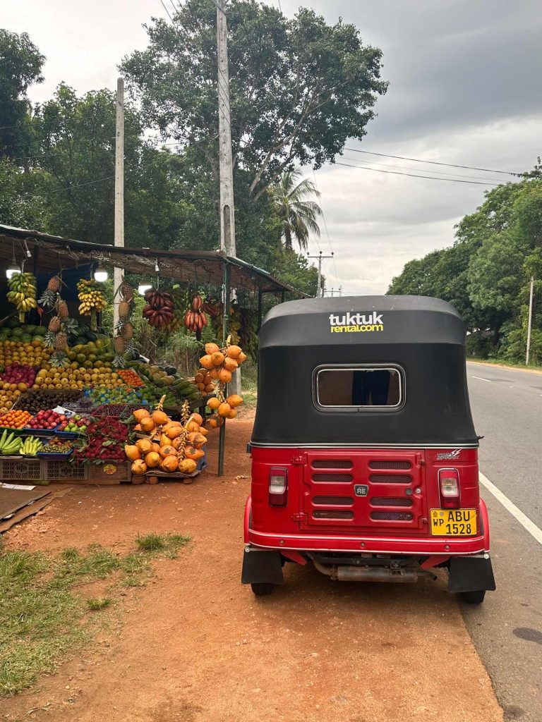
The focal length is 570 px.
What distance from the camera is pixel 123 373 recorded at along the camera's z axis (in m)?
9.05

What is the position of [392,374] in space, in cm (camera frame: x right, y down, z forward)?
(88, 10, 413)

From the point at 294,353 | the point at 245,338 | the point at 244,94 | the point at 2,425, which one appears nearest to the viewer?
the point at 294,353

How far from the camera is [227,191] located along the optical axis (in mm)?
13516

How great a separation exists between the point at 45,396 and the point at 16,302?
1.43 metres

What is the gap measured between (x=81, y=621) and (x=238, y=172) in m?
19.1

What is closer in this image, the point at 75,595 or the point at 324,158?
the point at 75,595

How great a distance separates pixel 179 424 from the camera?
8.14m

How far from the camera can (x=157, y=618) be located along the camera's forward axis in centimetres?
420

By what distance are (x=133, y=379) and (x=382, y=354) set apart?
19.1 feet

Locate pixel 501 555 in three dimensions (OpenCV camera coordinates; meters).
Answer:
(2.12, 1.79, 5.25)

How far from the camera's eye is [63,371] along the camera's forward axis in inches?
346

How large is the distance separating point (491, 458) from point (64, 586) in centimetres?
674

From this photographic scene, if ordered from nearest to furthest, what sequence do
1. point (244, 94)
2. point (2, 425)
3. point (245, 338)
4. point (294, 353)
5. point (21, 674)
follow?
point (21, 674) < point (294, 353) < point (2, 425) < point (245, 338) < point (244, 94)

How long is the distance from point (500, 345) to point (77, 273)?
4083 centimetres

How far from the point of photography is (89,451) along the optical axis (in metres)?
7.70

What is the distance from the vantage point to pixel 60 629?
4.02m

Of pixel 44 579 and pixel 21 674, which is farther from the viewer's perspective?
pixel 44 579

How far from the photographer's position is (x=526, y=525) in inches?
237

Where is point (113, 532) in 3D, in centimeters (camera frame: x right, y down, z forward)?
(-169, 184, 611)

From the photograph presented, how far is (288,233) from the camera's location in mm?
38156

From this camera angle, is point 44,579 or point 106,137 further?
point 106,137

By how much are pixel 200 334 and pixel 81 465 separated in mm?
3227
